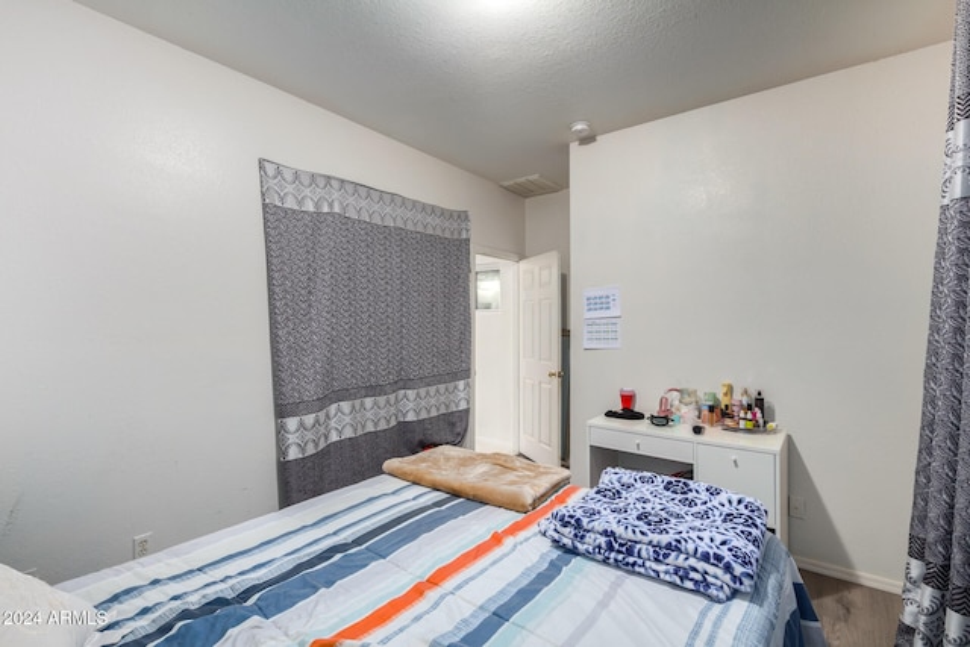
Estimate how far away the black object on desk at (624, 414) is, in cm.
269.7
